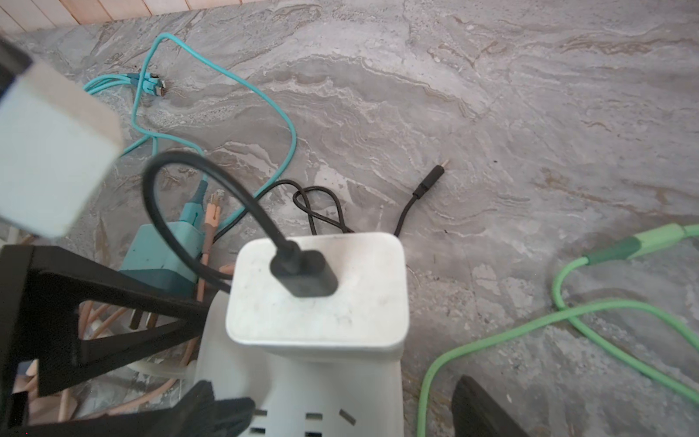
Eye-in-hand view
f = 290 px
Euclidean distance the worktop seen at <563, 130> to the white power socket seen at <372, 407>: 19.5 cm
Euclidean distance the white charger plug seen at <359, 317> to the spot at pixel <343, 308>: 0.5 cm
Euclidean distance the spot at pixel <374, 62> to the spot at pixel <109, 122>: 23.1 cm
